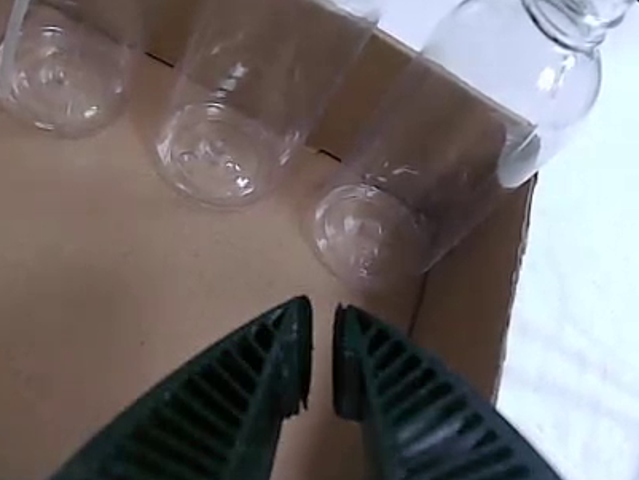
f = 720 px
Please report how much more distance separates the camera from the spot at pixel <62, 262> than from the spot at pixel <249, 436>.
10.3 cm.

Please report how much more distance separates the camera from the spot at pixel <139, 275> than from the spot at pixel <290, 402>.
8.5 cm.

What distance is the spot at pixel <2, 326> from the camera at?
19.2 cm.

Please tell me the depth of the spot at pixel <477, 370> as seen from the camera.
18.3 cm.

